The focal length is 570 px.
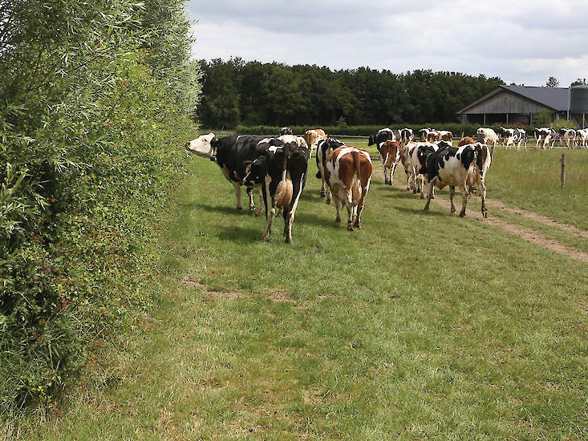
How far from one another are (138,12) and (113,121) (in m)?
1.49

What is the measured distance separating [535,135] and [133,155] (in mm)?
45168

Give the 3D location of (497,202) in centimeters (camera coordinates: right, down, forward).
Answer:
(784, -69, 2154)

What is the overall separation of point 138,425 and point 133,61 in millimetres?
4635

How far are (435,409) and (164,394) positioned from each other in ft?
9.15

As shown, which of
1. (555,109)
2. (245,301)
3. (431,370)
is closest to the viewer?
(431,370)

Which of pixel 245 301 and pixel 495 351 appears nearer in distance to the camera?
pixel 495 351

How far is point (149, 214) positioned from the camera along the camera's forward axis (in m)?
8.04

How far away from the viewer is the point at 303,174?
12.4 meters

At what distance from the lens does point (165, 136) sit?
11.8m

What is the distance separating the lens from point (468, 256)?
12.5 metres

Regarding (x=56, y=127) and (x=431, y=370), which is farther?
(x=431, y=370)

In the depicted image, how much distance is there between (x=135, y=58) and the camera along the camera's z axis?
778 cm

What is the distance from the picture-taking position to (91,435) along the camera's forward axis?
4902 millimetres

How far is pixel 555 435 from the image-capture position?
5427mm

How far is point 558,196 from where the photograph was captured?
2100 cm

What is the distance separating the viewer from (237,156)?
15.3m

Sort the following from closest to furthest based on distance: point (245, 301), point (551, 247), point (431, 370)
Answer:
point (431, 370), point (245, 301), point (551, 247)

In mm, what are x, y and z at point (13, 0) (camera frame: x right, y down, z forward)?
(-2435, -1914, 5086)

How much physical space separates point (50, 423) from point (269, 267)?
5.96 meters

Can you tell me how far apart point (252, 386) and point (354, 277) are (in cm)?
452

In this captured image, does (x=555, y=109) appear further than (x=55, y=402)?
Yes

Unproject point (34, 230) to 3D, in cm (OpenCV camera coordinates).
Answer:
(-224, 9, 504)
